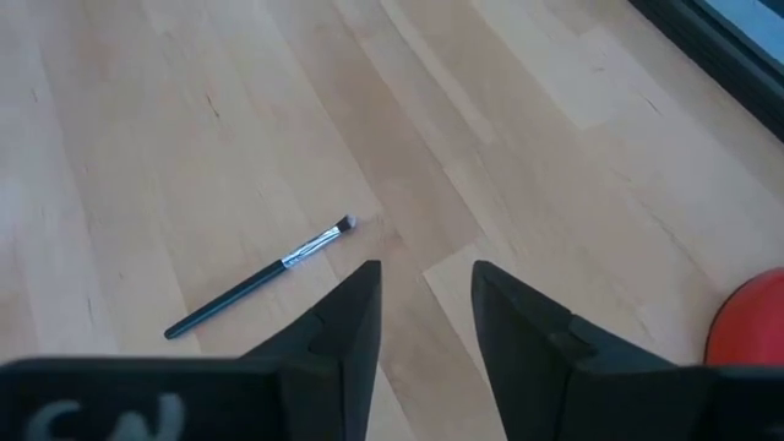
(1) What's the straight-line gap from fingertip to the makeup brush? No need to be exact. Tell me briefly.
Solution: About 167 millimetres from the makeup brush.
